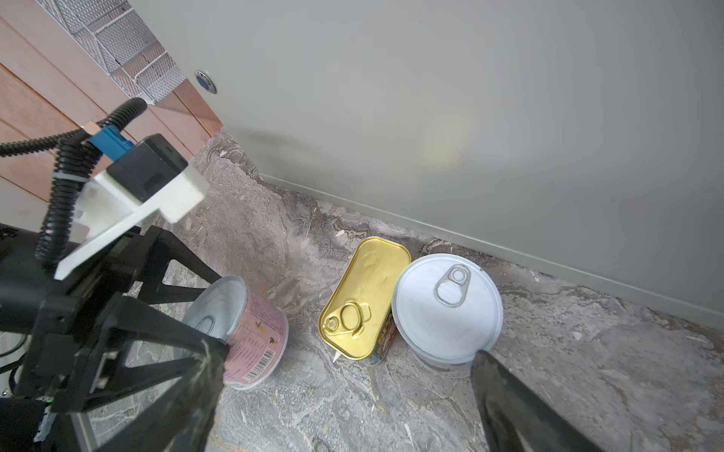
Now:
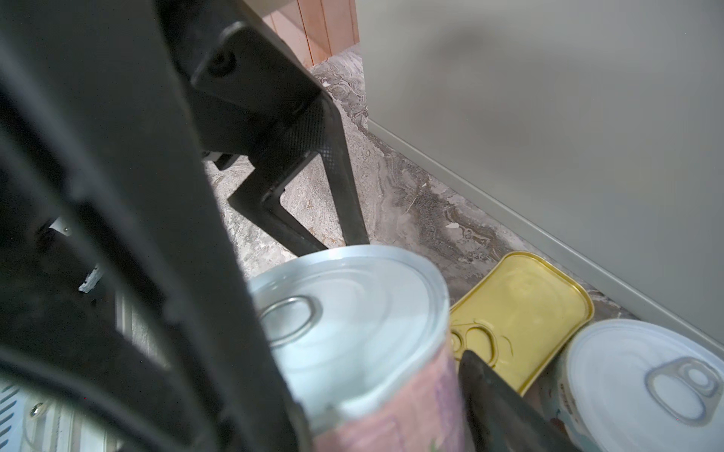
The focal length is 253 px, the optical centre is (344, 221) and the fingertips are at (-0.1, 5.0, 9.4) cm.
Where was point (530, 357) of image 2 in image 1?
[380, 308]
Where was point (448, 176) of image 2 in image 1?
[328, 196]
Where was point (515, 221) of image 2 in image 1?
[377, 212]
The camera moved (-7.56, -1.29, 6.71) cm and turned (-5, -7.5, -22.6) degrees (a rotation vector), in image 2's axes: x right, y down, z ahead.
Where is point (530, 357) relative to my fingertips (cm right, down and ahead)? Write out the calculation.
Match in image 1: (380, 308)
Lens distortion: small
Corrected for the turn = (380, 308) rotated by (5, 7.5, 22.6) degrees = (380, 299)
Parallax in x = 380 - 530 = -150 px
Pixels from centre = 380 - 344 = 36 px
Depth = (focal length * move right - pixels from centre * move ahead) / parallax = (253 * (-7.56) - 36 * 6.71) / (-150) = (-1912.68 - 241.56) / (-150) = -2154.24 / (-150) = 14.4 cm
Right of the camera: about 10.7 cm
Down from the camera: about 7.4 cm
Offset = (right, down, depth) - fingertips = (10.7, 7.4, 14.4) - (-0.1, 5.0, 9.4) = (10.8, 2.4, 5.0) cm
Is that point where the fingertips would close? no
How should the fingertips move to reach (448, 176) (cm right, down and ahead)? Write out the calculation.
Match in image 1: (328, 196)
Lens distortion: small
Corrected for the turn = (328, 196) rotated by (5, 7.5, 22.6) degrees = (376, 176)
Parallax in x = 376 - 448 = -72 px
Pixels from centre = 376 - 344 = 32 px
Depth = (focal length * move right - pixels from centre * move ahead) / parallax = (253 * (-7.56) - 32 * 6.71) / (-72) = (-1912.68 - 214.72) / (-72) = -2127.4 / (-72) = 29.5 cm
Right of the camera: about 12.1 cm
Down from the camera: about -4.9 cm
Offset = (right, down, depth) - fingertips = (12.1, -4.9, 29.5) - (-0.1, 5.0, 9.4) = (12.2, -9.9, 20.1) cm
Is that point where the fingertips would close? no
